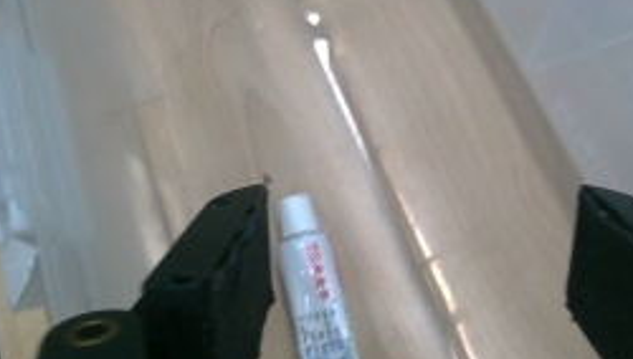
camera depth of the spot at (120,54):
27 cm.
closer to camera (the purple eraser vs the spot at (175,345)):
Not in frame.
measured depth of the spot at (284,249):
22 cm.
the tube depth (from camera):
21 cm.
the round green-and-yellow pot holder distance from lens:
No round green-and-yellow pot holder in view.
